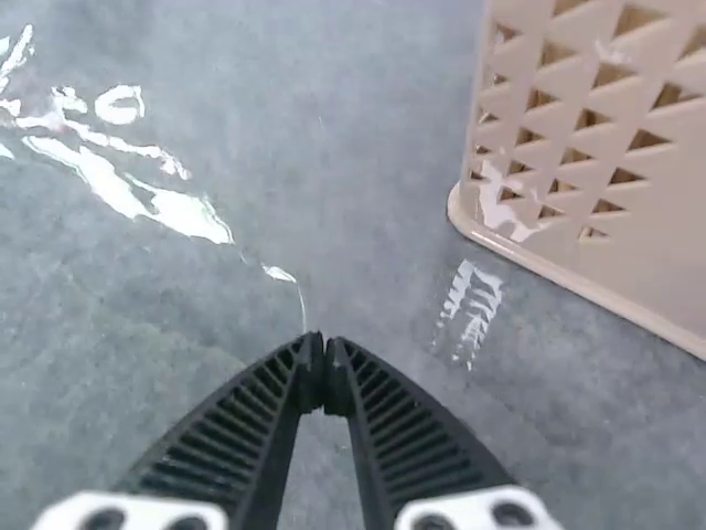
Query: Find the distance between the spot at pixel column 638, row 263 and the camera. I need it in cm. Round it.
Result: From where the picture was taken, the spot at pixel column 638, row 263 is about 17 cm away.
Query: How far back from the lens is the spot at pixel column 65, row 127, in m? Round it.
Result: The spot at pixel column 65, row 127 sits 0.27 m from the camera.
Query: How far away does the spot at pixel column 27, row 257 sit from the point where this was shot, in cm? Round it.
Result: From the viewpoint of this photo, the spot at pixel column 27, row 257 is 23 cm away.
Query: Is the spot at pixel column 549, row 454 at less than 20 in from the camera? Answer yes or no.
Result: Yes.
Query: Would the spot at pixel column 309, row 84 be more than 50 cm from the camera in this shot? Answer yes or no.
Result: No.
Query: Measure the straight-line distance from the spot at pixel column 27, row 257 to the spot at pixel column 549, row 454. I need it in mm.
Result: Measured in 3D, the distance from the spot at pixel column 27, row 257 to the spot at pixel column 549, row 454 is 238 mm.
